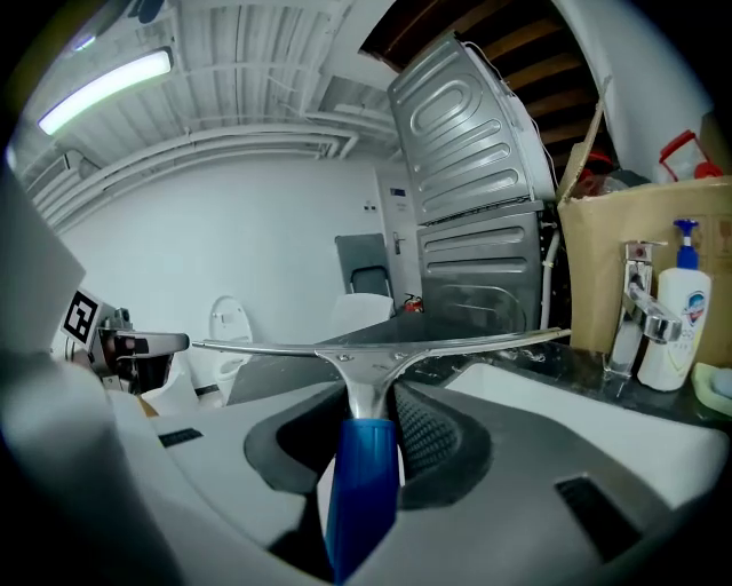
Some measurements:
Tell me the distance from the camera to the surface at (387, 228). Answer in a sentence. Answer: Along the camera's viewing axis, the surface at (387, 228) is 2.50 m out.
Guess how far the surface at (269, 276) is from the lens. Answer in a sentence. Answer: The picture puts the surface at (269, 276) at a depth of 1.75 m.
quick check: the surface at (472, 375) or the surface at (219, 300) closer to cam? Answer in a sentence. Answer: Of the two, the surface at (472, 375) and the surface at (219, 300), the one nearest the camera is the surface at (472, 375).
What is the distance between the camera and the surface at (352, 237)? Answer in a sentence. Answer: Measured from the camera, the surface at (352, 237) is 2.02 m away.
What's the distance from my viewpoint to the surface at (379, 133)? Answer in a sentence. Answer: The z-distance from the camera to the surface at (379, 133) is 1.81 m.
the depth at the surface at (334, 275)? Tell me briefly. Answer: The surface at (334, 275) sits 2.14 m from the camera.
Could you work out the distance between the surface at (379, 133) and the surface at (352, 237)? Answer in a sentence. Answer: From the surface at (379, 133) to the surface at (352, 237) it is 1.52 m.
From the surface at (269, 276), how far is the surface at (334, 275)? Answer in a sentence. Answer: A string stretched from the surface at (269, 276) to the surface at (334, 275) would measure 0.77 m.
